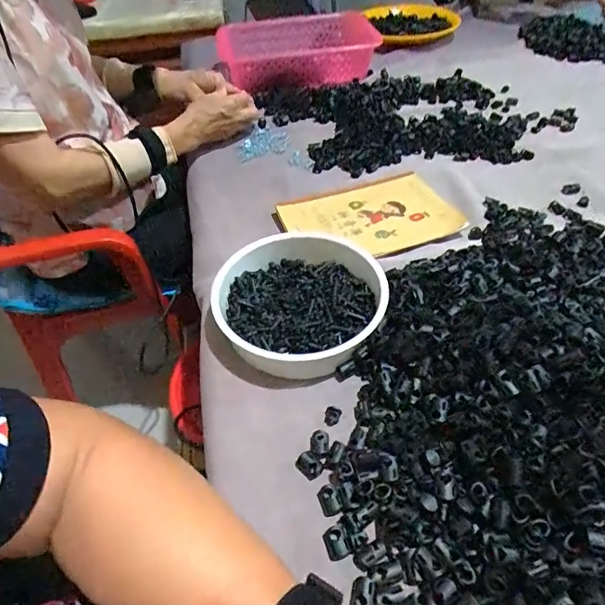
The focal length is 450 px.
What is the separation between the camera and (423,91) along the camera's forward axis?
31.99 inches

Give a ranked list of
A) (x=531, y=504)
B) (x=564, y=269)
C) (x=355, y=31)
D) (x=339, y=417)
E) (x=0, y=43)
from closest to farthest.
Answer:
(x=531, y=504) → (x=339, y=417) → (x=564, y=269) → (x=0, y=43) → (x=355, y=31)

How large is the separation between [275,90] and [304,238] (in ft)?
1.439

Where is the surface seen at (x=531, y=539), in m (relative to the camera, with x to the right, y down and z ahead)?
(0.143, 0.148, 0.279)

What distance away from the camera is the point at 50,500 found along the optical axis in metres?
0.230

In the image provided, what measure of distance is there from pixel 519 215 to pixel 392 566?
1.458 ft

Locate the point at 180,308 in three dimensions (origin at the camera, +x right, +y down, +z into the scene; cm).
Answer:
(-22.0, 1.0, 80.7)

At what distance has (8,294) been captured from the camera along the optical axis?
726 millimetres

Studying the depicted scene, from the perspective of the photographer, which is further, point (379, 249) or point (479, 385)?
point (379, 249)

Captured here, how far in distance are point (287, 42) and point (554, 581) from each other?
963 mm

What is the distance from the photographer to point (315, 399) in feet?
1.286

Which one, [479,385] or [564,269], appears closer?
[479,385]

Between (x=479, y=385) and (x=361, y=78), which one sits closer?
(x=479, y=385)

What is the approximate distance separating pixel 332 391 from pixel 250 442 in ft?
0.273

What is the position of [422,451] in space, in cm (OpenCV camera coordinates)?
(8.9, 11.1, 33.2)

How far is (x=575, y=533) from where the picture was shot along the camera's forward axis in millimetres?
278

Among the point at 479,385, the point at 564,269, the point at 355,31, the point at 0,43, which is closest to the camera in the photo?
the point at 479,385

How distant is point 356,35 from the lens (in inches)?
38.15

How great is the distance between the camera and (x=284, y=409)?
1.277 feet

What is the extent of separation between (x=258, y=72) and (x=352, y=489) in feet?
2.393

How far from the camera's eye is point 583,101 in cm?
76.9

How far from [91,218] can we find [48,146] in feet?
0.422

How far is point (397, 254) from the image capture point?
528 millimetres
